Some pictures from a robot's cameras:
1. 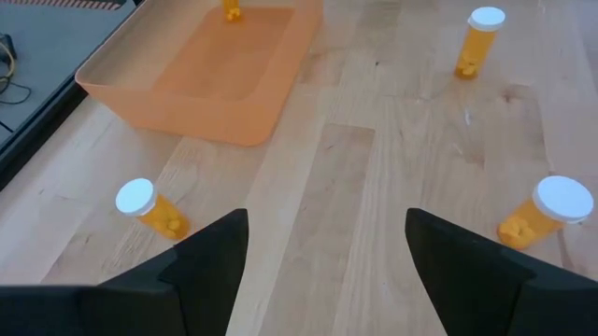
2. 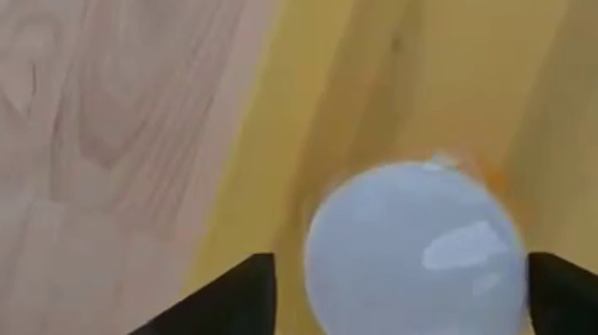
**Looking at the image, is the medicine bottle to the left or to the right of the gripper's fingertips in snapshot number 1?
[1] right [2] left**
1

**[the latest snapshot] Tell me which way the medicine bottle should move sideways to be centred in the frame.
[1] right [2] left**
2

